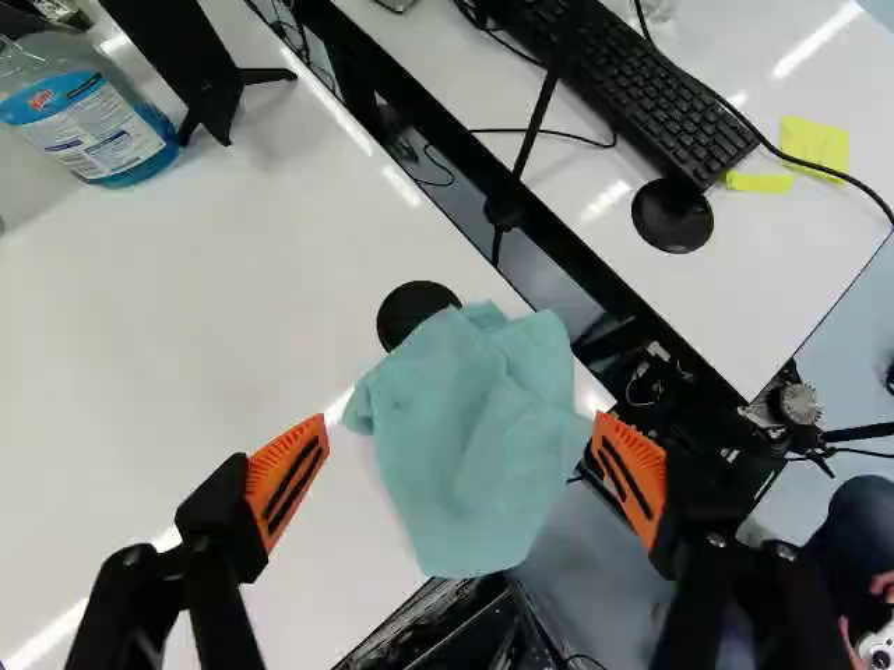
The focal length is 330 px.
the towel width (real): 182 millimeters
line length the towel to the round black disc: 132 millimeters
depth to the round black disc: 334 millimeters
